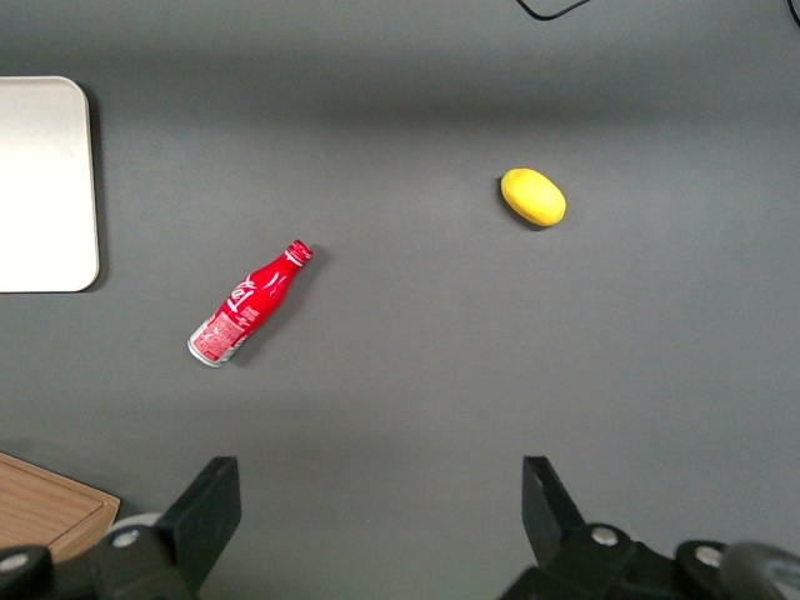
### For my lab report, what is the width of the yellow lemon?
4.7 centimeters

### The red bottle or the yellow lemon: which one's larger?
the red bottle

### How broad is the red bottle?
4.5 centimeters

